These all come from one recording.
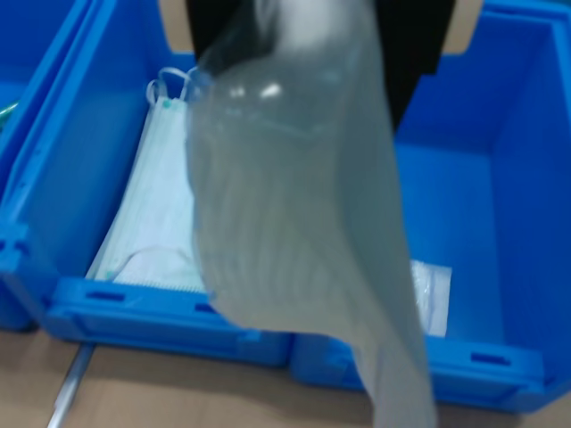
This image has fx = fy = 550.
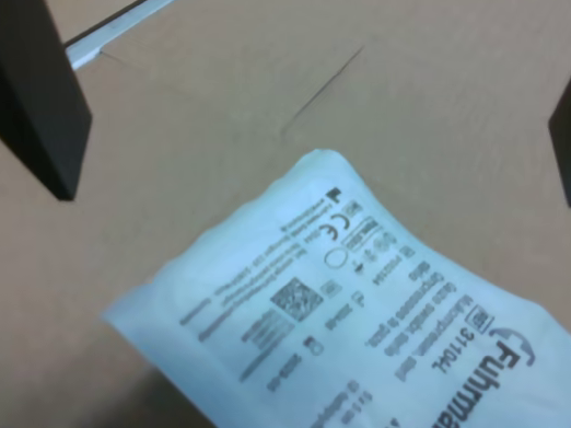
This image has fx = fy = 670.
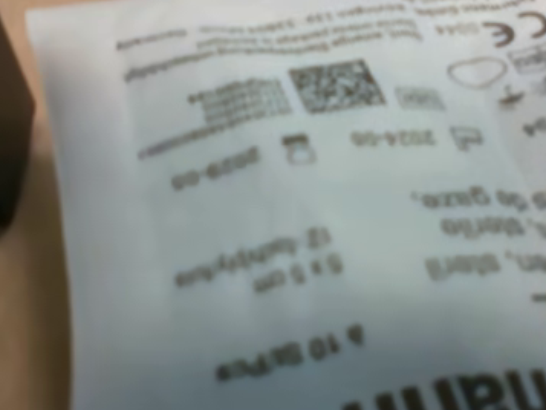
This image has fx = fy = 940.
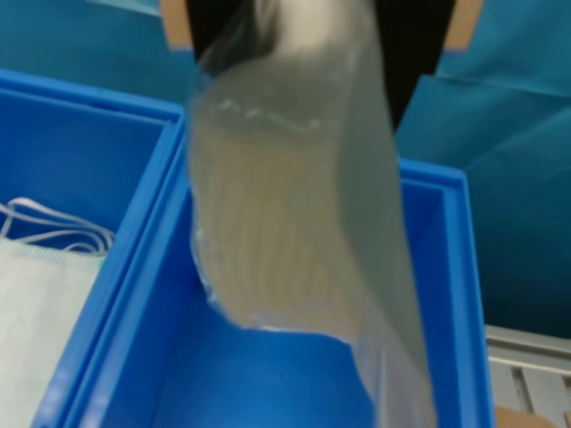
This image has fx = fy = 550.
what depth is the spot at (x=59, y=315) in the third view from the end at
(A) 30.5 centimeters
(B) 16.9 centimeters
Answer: B
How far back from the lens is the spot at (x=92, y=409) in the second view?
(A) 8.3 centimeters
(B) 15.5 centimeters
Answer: B
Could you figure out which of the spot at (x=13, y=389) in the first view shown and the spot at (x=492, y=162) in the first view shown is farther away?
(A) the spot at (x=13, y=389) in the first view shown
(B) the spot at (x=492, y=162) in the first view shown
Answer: B
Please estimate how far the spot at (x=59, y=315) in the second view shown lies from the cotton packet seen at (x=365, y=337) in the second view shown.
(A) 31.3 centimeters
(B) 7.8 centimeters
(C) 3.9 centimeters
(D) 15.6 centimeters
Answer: B
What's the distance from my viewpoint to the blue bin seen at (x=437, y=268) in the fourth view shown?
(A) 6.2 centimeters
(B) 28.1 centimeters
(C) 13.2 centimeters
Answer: B
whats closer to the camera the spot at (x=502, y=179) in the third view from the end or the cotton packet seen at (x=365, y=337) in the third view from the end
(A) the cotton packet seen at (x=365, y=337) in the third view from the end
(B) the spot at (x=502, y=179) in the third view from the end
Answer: A
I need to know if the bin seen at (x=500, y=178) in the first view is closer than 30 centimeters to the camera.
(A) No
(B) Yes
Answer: A
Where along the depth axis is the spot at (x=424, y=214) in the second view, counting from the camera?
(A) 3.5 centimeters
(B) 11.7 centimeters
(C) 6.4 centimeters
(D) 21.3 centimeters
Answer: D
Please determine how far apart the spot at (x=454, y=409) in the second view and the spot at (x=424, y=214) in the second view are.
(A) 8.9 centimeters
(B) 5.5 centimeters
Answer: A
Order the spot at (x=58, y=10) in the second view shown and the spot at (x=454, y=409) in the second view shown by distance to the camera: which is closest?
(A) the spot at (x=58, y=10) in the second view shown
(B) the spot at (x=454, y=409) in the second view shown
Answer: B
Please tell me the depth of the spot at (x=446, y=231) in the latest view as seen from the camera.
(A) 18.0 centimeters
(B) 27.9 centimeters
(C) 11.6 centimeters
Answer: B
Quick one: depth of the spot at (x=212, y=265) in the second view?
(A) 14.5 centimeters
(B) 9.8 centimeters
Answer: A
